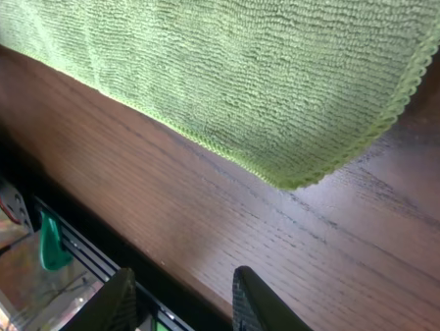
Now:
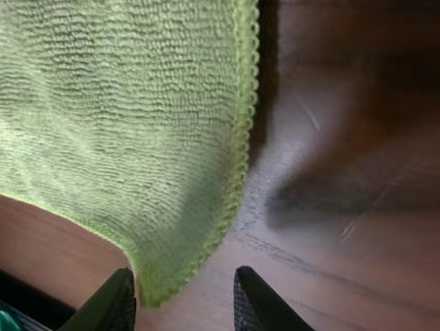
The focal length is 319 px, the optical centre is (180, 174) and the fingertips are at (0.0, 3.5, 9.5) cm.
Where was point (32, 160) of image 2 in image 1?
[163, 63]
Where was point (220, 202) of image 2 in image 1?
[373, 116]
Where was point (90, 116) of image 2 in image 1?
[263, 18]
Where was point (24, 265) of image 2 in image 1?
[85, 180]
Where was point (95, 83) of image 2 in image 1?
out of view
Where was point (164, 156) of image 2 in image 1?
[317, 72]
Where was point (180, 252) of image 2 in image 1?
[312, 157]
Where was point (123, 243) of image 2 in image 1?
[235, 152]
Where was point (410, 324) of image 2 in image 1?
out of view
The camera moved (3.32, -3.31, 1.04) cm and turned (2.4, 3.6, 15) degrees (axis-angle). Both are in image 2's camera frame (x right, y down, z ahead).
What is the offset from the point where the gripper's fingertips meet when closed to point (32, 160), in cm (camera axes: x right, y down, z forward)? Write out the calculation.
Match in image 1: (163, 63)
Lens distortion: small
With the camera's turn undone = (163, 63) rotated by (-2.4, -3.6, -15) degrees = (117, 87)
Shift in x = 117 − 32 = 85 px
Pixels from centre = 117 − 180 = -63 px
Depth = (focal length × move right − pixels from centre × move ahead) ÷ shift = (319 × 3.32 − (-63) × 1.04) ÷ 85 = (1059.08 − (-65.52)) ÷ 85 = 1124.6 ÷ 85 = 13.2 cm
Right of the camera = (x − centre x) × depth ÷ focal length = (32 − 180) × 13.2 ÷ 319 = -6.1 cm
Down from the camera = (y − centre y) × depth ÷ focal length = (160 − 174) × 13.2 ÷ 319 = -0.6 cm
Offset = (right, down, depth) − fingertips = (-6.1, -0.6, 13.2) − (0.0, 3.5, 9.5) = (-6.1, -4.1, 3.7) cm
Would the fingertips close on that exact spot? no
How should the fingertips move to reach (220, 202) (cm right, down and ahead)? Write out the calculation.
Match in image 1: (373, 116)
Lens distortion: small
With the camera's turn undone = (373, 116) rotated by (-2.4, -3.6, -15) degrees = (326, 88)
Shift in y = 88 − 202 = -114 px
Pixels from centre = 88 − 174 = -86 px
Depth = (focal length × move down − pixels from centre × move ahead) ÷ shift = (319 × (-3.31) − (-86) × 1.04) ÷ (-114) = (-1055.89 − (-89.44)) ÷ (-114) = -966.45 ÷ (-114) = 8.5 cm
Right of the camera = (x − centre x) × depth ÷ focal length = (220 − 180) × 8.5 ÷ 319 = 1.1 cm
Down from the camera = (y − centre y) × depth ÷ focal length = (202 − 174) × 8.5 ÷ 319 = 0.7 cm
Offset = (right, down, depth) − fingertips = (1.1, 0.7, 8.5) − (0.0, 3.5, 9.5) = (1.1, -2.8, -1.0) cm
Would the fingertips close on that exact spot? no
